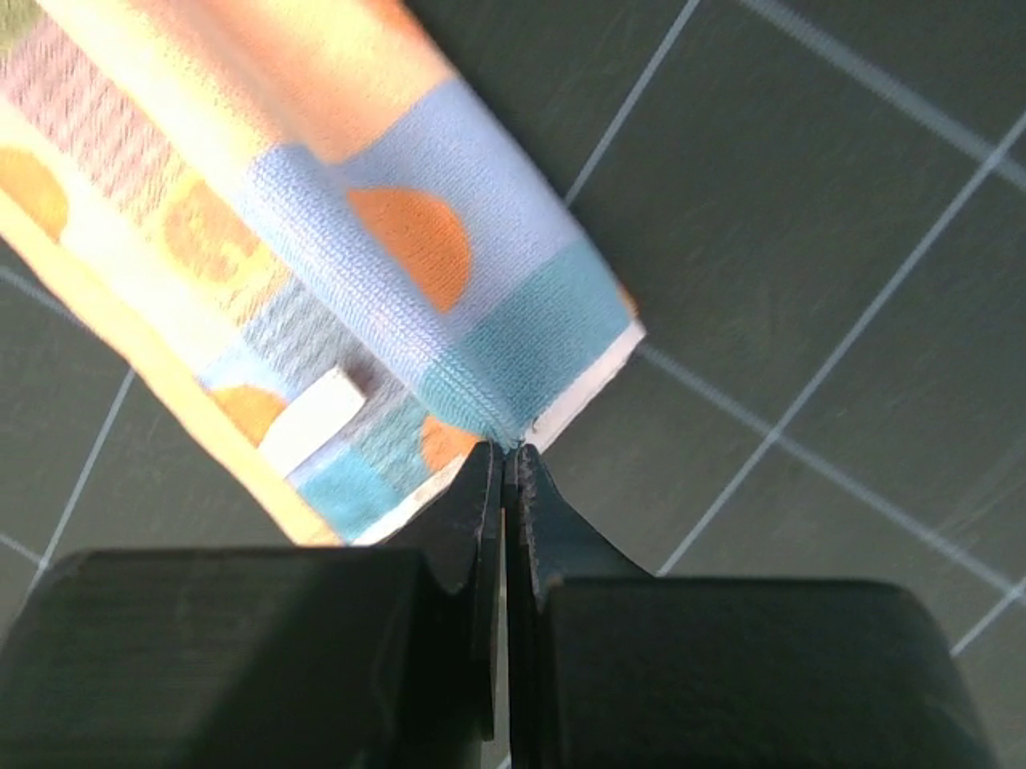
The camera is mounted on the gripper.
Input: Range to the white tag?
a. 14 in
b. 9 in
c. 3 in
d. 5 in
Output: b
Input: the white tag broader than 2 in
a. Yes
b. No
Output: b
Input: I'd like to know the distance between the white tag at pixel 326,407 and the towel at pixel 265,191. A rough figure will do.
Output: 4 in.
